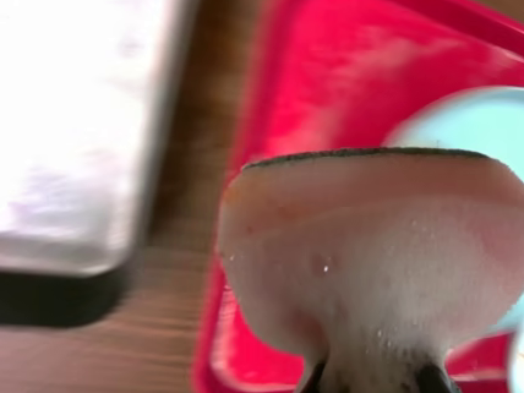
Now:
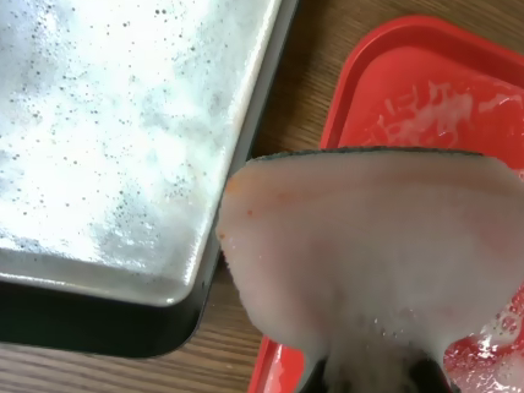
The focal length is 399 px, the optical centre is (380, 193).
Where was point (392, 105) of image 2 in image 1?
[326, 52]
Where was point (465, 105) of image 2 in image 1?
[404, 51]
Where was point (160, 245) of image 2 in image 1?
[82, 210]
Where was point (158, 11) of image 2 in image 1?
out of view
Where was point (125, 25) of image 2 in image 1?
out of view
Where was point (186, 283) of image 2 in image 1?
[114, 251]
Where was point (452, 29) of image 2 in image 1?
out of view
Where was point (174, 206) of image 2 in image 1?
[94, 166]
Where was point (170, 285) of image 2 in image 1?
[95, 254]
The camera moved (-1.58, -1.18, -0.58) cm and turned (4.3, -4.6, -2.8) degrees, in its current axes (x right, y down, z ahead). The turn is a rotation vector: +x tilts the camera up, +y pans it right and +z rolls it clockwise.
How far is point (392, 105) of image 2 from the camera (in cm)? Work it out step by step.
Match in image 1: (326, 52)
Lens distortion: small
Corrected for the turn = (326, 52) rotated by (-4.3, 4.6, 2.8) degrees = (365, 84)
Parallax in x = 365 - 392 = -27 px
Pixels from centre = 365 - 380 = -15 px
Depth = (focal length * move right - pixels from centre * move ahead) / parallax = (399 * (-1.58) - (-15) * (-0.58)) / (-27) = (-630.42 - 8.7) / (-27) = -639.12 / (-27) = 23.7 cm
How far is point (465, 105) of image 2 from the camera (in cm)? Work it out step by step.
Match in image 1: (404, 51)
Lens distortion: small
Corrected for the turn = (404, 51) rotated by (-4.3, 4.6, 2.8) degrees = (442, 85)
Parallax in x = 442 - 465 = -23 px
Pixels from centre = 442 - 380 = 62 px
Depth = (focal length * move right - pixels from centre * move ahead) / parallax = (399 * (-1.58) - 62 * (-0.58)) / (-23) = (-630.42 - (-35.96)) / (-23) = -594.46 / (-23) = 25.8 cm
